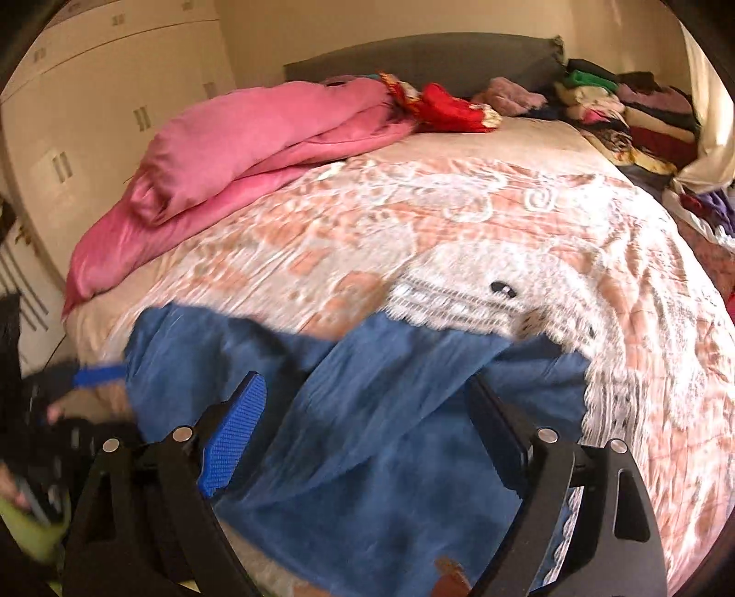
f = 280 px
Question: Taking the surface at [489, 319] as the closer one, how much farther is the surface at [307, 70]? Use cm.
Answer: 144.4 centimetres.

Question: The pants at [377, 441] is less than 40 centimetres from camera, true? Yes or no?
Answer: Yes.

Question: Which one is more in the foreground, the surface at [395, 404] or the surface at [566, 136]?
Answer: The surface at [395, 404] is nearer the lens.

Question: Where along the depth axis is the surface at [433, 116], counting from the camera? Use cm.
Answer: Estimated at 82.9 centimetres.

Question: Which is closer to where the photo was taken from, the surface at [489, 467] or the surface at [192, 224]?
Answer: The surface at [489, 467].

